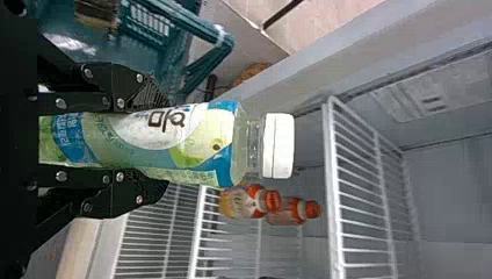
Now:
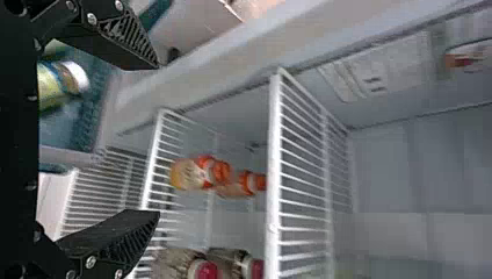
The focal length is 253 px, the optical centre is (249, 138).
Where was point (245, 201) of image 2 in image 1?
[295, 228]
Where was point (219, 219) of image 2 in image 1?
[267, 245]
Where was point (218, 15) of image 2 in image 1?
[252, 40]
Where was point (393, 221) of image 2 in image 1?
[469, 253]
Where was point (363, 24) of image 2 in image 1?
[421, 48]
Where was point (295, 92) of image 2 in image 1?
[346, 118]
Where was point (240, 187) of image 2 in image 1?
[291, 215]
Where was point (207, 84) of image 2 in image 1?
[255, 114]
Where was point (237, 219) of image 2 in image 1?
[285, 245]
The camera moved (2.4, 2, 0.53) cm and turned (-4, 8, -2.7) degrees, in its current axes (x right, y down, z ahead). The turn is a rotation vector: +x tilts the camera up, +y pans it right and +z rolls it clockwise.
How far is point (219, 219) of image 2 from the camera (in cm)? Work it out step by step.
Same point in image 1: (267, 245)
Lens distortion: small
Without the rotation = (267, 245) rotated by (4, -8, 2.7) degrees = (227, 225)
Parallax in x = 227 - 219 = 8 px, too small to triangulate
Depth: about 77.6 cm
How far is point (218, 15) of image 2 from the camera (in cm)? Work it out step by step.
Same point in image 1: (252, 40)
Lens distortion: small
Without the rotation = (252, 40) rotated by (4, -8, 2.7) degrees = (221, 18)
Parallax in x = 221 - 218 = 3 px, too small to triangulate
Depth: about 122.3 cm
